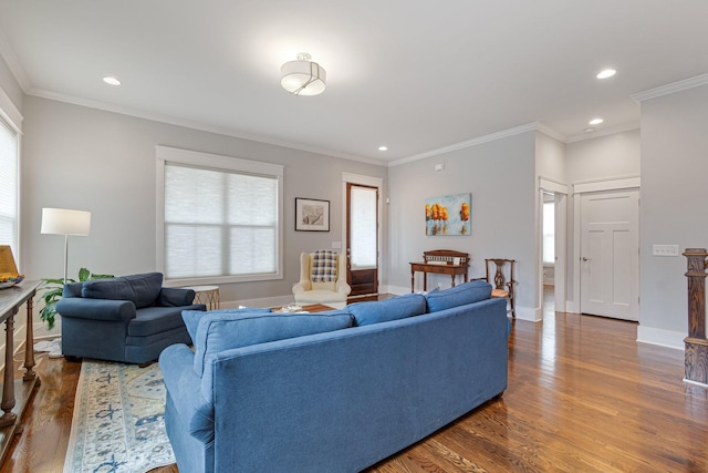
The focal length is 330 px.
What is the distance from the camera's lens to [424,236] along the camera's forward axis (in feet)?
20.5

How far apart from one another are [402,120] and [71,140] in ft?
13.4

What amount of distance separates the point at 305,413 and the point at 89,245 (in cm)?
402

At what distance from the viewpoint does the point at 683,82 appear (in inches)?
135

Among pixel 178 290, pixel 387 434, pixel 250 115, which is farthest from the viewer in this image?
pixel 250 115

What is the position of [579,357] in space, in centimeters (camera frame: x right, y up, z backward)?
(225, -120, -326)

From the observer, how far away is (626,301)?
4723 millimetres

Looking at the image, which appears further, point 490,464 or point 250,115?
point 250,115

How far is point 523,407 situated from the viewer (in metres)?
2.27

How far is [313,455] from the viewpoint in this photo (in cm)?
140

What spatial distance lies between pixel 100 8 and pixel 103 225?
8.56 ft

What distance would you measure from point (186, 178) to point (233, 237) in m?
1.07

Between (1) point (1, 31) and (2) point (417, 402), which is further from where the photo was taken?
(1) point (1, 31)

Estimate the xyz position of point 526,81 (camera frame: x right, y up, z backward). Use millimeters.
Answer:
(1792, 1613, -3400)

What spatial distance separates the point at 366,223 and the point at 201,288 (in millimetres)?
3431

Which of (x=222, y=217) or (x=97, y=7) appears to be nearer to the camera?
(x=97, y=7)

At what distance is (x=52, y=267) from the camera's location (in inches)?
148

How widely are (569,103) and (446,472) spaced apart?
4220 mm

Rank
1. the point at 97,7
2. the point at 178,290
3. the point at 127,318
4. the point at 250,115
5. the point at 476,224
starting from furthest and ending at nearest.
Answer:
the point at 476,224 → the point at 250,115 → the point at 178,290 → the point at 127,318 → the point at 97,7

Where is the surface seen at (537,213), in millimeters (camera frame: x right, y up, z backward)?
(2603, 330, -4641)

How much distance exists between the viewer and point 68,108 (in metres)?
3.84

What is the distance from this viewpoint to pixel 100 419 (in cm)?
208

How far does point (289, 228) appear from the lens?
5586 millimetres
